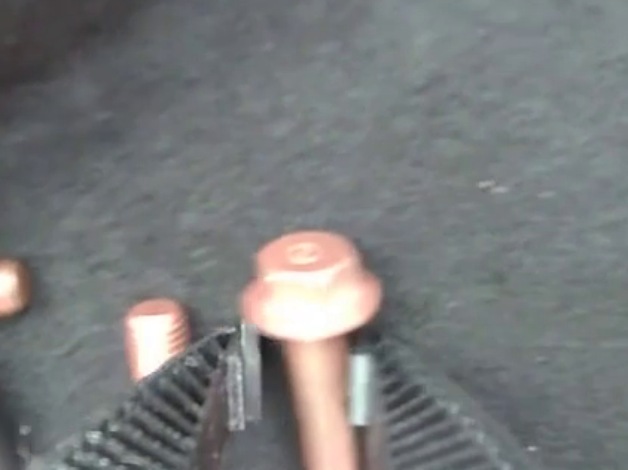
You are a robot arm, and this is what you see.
Q1. How far does the camera sit from the black cloth @ [567, 121]? Reply in plain English.
A1. It's 0.107 m away.

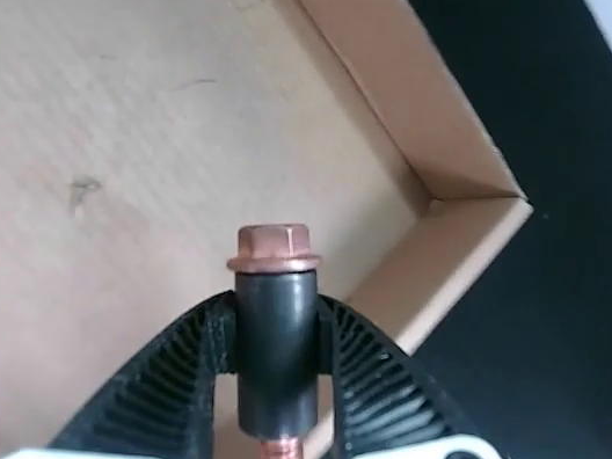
Q2. How far does the camera sit from the spot at pixel [279, 290]? Reply in plain English.
A2. It's 0.112 m away.

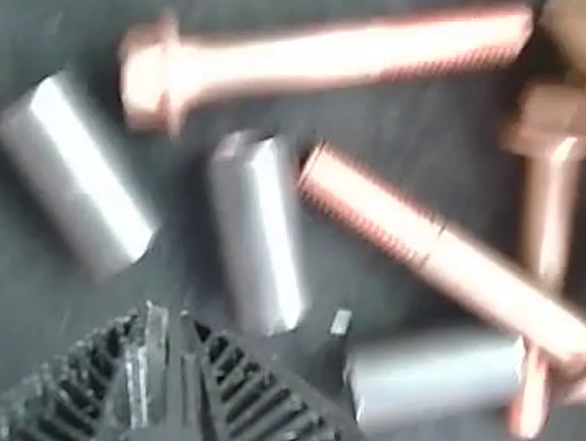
Q3. How far does the camera sit from the bolts @ [323, 55]? Reply in plain English.
A3. It's 0.143 m away.

